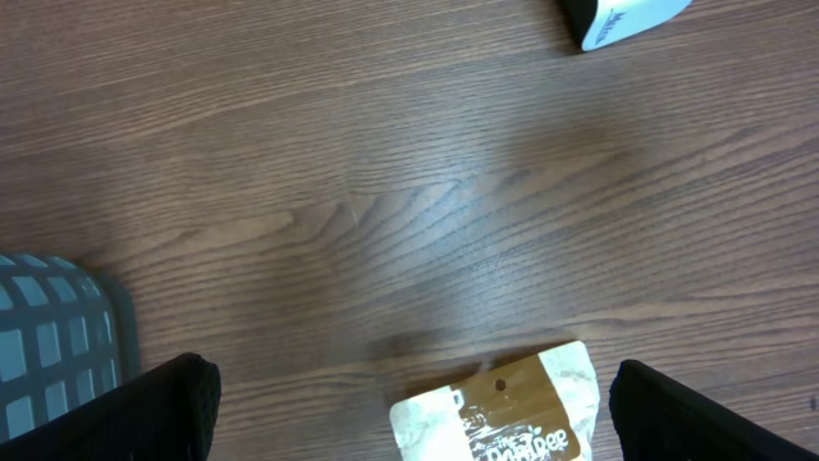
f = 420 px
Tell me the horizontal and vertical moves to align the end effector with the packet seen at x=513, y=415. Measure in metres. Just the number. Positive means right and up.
[0.068, -0.155]

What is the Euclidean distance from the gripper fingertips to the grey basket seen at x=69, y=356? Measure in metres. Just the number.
0.238

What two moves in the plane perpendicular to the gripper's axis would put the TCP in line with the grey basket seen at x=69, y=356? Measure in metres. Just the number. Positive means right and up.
[-0.192, -0.093]

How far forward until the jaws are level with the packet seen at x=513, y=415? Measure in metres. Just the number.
0.119

